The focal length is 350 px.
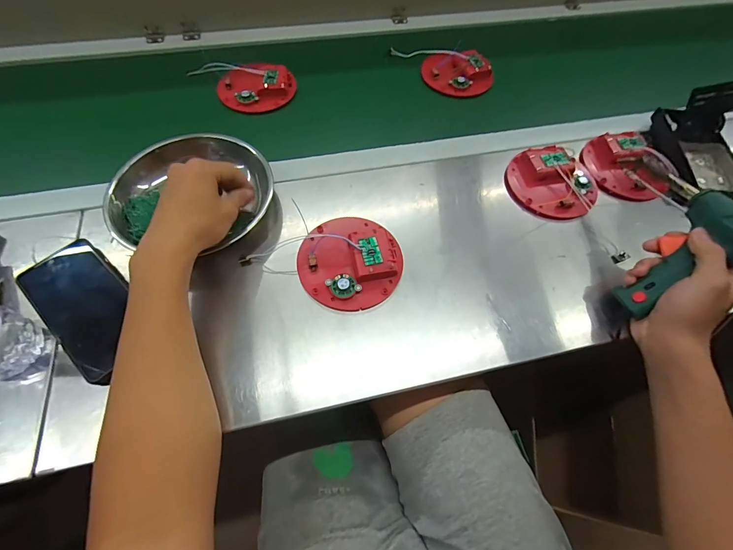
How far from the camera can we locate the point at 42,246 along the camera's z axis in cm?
41.5

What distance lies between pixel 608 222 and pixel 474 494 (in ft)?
1.38

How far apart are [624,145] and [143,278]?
64.6cm

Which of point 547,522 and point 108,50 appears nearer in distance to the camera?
point 547,522

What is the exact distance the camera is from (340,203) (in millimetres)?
463

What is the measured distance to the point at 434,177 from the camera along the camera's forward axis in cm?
49.1

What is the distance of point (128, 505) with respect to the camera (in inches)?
9.64

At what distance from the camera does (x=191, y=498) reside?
0.27 meters

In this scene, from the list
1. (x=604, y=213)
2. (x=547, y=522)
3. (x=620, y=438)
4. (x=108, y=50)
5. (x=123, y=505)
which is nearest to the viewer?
(x=123, y=505)

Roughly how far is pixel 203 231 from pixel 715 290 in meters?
0.49

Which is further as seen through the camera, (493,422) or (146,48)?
(146,48)

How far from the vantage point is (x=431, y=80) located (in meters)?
0.60

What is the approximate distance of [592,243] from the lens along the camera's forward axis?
0.54 m

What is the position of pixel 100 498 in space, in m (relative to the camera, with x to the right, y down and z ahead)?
(-0.193, 0.163, 0.253)

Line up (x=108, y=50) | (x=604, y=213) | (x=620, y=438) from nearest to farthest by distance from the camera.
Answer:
(x=604, y=213) → (x=108, y=50) → (x=620, y=438)

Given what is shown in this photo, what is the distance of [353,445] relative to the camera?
0.47 metres

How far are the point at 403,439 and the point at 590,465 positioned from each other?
0.71m

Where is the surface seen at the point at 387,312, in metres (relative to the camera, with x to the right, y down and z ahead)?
(0.024, 0.042, 0.390)

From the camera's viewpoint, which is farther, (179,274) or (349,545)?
(349,545)

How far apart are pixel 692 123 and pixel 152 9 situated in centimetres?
94.3

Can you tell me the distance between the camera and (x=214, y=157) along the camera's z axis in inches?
17.27

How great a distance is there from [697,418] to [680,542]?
0.386 feet

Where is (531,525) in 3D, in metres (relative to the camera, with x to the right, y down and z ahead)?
(0.169, 0.256, 0.355)
